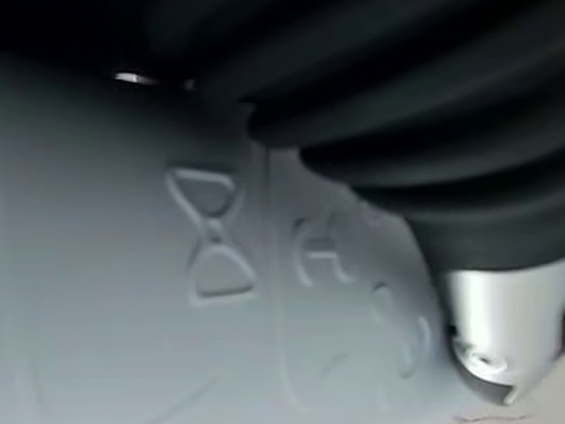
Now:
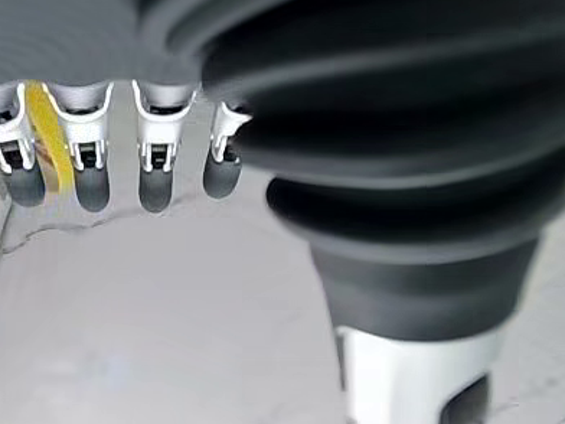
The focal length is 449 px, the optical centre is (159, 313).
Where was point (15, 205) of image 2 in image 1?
out of view
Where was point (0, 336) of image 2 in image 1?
out of view
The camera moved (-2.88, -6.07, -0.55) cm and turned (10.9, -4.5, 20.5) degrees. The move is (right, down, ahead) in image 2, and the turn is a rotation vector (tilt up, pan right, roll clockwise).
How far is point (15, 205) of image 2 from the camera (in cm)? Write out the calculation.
Match in image 1: out of view, so can't triangulate
Estimated depth ≈ 70.2 cm
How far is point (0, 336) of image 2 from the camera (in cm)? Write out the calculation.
Match in image 1: out of view, so can't triangulate
Estimated depth ≈ 70.5 cm
